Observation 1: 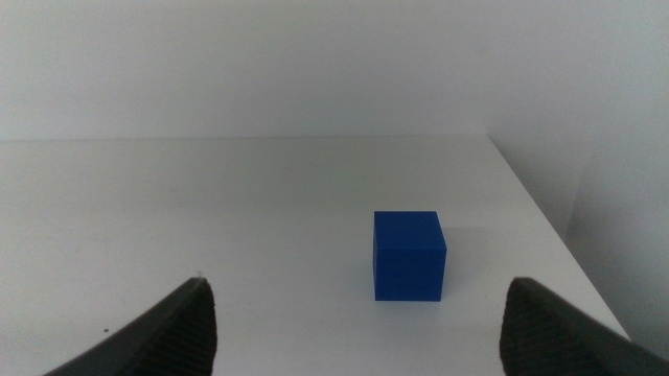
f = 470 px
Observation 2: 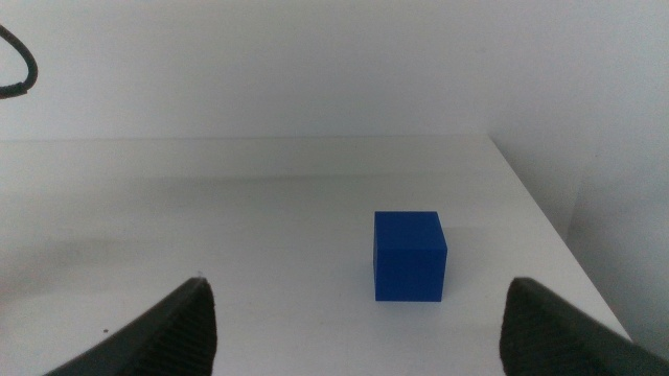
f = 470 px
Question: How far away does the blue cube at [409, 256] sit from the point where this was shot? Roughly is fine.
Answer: 0.33 metres.

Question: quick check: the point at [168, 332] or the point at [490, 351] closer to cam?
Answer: The point at [168, 332].

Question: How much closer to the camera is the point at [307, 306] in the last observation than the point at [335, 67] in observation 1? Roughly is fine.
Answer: 0.24 metres.

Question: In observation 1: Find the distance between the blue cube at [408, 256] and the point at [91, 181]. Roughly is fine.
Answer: 0.38 metres.

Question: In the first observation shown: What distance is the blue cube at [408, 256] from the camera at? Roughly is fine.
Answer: 0.33 metres.

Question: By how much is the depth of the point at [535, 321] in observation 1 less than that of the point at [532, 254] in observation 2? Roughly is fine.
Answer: 0.31 metres.

